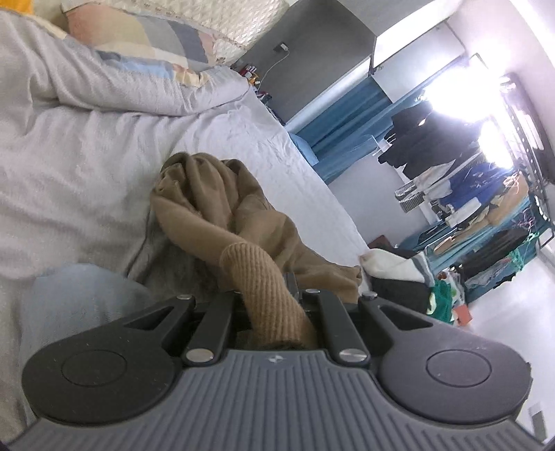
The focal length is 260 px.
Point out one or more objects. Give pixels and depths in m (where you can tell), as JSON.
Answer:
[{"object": "pale grey bedspread", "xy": [86, 145], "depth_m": 0.347}, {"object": "ribbed cuff", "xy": [267, 291]}]

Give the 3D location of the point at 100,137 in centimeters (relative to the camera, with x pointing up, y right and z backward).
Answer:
(14.7, -32.2, -38.2)

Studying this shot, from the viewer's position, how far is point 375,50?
4.626 feet

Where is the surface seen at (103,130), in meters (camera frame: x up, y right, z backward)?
(0.165, -0.328, -0.394)

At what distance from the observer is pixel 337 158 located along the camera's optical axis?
6.609ft

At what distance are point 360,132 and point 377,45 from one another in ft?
3.794

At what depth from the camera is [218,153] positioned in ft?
2.388

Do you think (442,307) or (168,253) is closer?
(168,253)

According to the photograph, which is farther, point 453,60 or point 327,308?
point 453,60

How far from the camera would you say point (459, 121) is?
1478mm

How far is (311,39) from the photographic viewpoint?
5.030ft

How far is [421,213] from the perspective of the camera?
8.797 ft

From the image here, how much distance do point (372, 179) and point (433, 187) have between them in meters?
0.808

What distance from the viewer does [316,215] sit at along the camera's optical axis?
993mm

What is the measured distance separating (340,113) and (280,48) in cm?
109.1

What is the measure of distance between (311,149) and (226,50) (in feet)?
5.315

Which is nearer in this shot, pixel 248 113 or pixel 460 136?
pixel 248 113

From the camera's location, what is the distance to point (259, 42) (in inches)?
58.30
